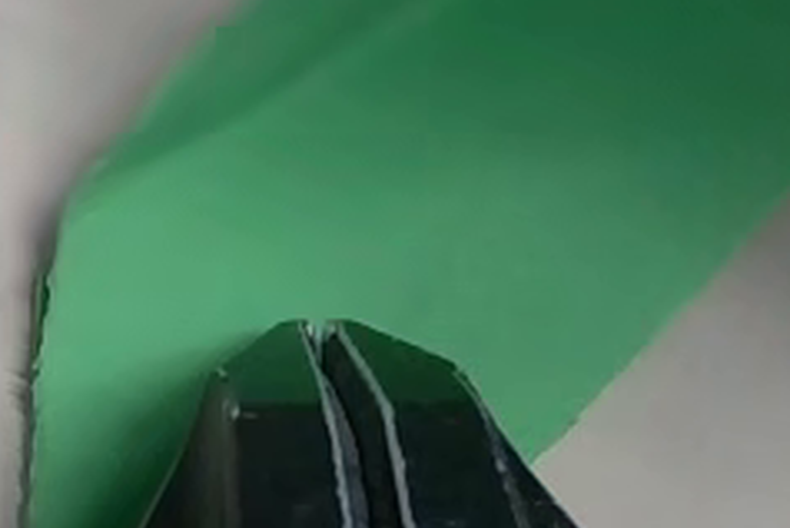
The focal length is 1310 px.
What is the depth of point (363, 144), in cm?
11.7
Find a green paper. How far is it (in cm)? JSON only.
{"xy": [552, 58], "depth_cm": 12.6}
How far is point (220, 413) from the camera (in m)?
0.08
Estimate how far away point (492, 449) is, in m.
0.08
